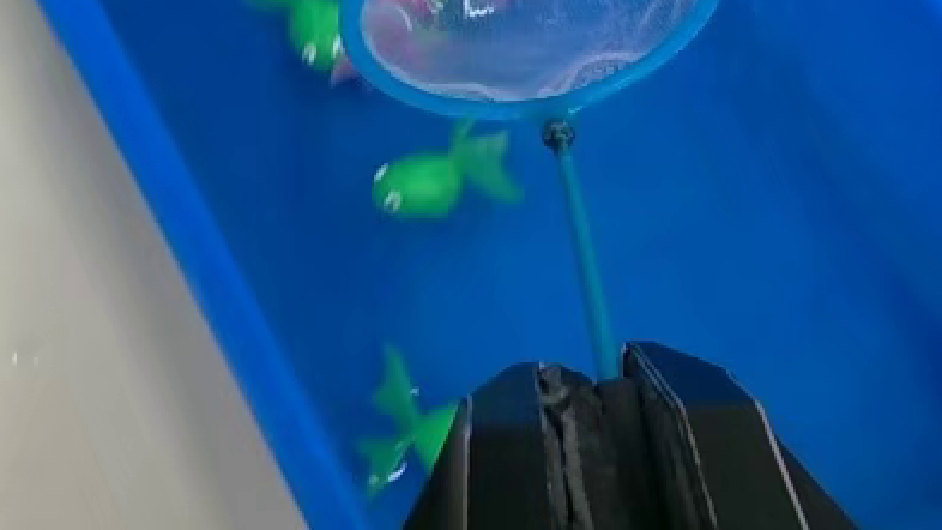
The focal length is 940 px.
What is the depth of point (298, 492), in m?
0.167
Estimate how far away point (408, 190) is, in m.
0.255
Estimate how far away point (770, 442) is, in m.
0.070
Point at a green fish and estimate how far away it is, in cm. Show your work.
Position in the image: (420, 183)
Edge pixels: (373, 185), (502, 159)
Apparent size = √((502 - 373)² + (185 - 159)²) = 132 px
Real size ≈ 3.7 cm
Distance from the camera = focal length · real size / apparent size = 940 · 3.7 / 132 = 26.3 cm
